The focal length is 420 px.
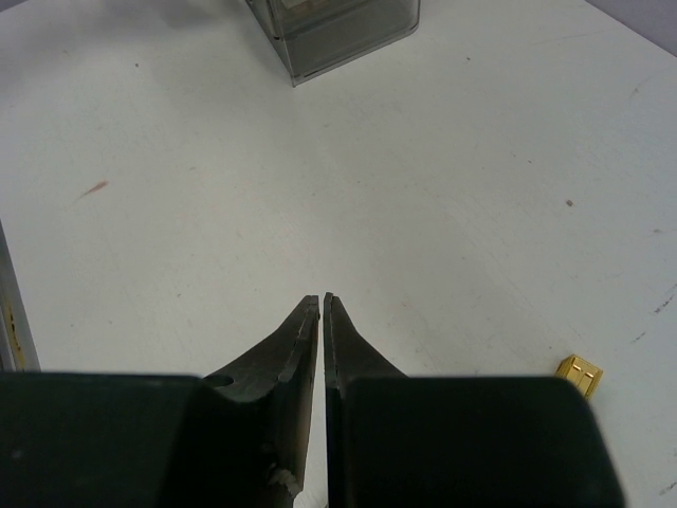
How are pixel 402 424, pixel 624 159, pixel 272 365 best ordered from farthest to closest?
pixel 624 159, pixel 272 365, pixel 402 424

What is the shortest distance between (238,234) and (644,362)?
0.357m

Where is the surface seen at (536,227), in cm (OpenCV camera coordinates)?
(17.8, -3.0, 37.1)

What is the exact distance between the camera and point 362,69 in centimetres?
47.8

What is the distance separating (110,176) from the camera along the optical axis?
0.450 metres

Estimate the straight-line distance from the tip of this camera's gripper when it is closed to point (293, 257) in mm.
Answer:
238

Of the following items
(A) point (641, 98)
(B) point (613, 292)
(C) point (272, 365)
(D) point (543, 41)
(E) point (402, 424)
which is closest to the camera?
(E) point (402, 424)

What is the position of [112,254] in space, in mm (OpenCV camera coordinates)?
(-223, -6, 406)

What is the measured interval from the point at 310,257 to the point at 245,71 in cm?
26.9

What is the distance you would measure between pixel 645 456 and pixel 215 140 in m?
0.474

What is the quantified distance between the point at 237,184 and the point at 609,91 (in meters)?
0.399

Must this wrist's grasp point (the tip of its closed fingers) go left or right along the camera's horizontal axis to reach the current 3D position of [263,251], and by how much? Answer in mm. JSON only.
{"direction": "left", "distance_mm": 64}

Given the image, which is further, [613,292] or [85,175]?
[85,175]

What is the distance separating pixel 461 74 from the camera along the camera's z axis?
459mm

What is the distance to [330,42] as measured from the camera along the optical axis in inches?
17.76

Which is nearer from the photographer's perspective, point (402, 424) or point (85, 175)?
point (402, 424)

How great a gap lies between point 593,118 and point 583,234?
0.138 m

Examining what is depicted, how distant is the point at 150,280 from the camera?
1.276ft

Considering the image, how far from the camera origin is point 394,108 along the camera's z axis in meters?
0.448

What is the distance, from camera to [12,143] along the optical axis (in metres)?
0.488

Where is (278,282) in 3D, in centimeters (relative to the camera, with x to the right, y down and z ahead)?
(-5.4, 2.0, 37.5)

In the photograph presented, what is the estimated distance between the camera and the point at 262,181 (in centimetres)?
42.5

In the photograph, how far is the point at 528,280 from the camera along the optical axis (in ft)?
1.149

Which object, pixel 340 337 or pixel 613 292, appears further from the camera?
pixel 613 292

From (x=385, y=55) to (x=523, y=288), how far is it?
31.4cm

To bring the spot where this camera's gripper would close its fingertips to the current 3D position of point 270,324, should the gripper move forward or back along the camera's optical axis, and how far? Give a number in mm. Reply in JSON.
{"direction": "forward", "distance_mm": 209}

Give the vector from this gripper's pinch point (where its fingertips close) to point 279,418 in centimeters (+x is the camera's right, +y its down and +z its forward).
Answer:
(-0.3, 0.8, -8.6)
